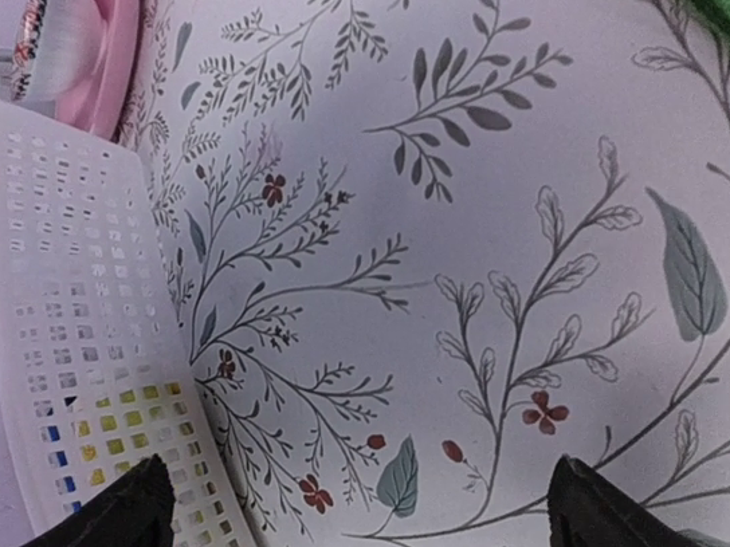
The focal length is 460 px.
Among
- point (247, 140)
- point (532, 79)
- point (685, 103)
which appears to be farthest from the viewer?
point (247, 140)

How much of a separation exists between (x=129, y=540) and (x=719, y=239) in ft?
0.456

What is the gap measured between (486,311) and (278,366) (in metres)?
0.097

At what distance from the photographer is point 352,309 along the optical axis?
15.3 cm

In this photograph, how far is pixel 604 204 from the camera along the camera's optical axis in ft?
0.317

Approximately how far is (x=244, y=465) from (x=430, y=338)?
137mm

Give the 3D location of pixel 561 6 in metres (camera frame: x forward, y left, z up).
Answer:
(0.096, -0.051, 0.068)

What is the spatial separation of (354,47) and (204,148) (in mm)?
105

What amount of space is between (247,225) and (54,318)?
96mm

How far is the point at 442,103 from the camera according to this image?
0.405 ft

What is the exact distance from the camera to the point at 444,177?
12.6 cm

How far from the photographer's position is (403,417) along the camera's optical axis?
0.467 ft

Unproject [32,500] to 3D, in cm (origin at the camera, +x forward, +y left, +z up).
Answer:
(12.3, 12.1, -8.5)

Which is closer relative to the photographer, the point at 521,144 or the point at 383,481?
the point at 521,144

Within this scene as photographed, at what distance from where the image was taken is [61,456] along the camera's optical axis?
0.142 m

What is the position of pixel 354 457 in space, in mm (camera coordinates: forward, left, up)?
(159, 4, -68)

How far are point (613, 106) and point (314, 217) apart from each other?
0.106 meters

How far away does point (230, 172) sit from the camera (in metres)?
0.199

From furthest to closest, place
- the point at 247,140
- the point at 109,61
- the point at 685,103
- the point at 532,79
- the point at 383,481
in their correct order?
1. the point at 109,61
2. the point at 247,140
3. the point at 383,481
4. the point at 532,79
5. the point at 685,103

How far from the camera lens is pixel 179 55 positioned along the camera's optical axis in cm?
23.3

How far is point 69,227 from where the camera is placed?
19.1cm

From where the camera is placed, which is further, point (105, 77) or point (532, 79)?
point (105, 77)

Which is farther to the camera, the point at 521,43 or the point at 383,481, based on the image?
the point at 383,481
